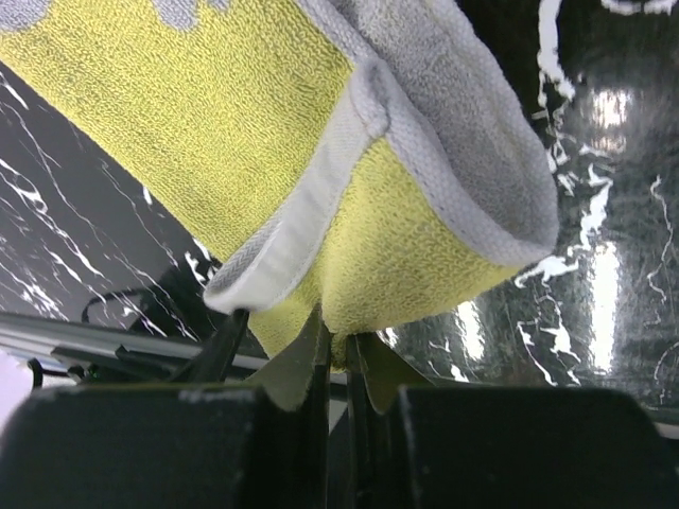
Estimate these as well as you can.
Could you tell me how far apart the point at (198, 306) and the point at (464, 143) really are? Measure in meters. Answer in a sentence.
My estimate is 0.205 metres.
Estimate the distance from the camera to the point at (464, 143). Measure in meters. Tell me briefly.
Close to 0.109 metres.
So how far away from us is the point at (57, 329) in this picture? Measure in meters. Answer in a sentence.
I'd estimate 0.418 metres.
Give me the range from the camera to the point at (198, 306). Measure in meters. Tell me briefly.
About 0.262 metres from the camera.
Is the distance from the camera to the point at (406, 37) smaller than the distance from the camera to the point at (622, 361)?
Yes.
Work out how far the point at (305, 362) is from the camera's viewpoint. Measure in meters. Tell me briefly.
Roughly 0.091 metres.
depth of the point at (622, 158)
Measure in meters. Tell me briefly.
Close to 0.109 metres.
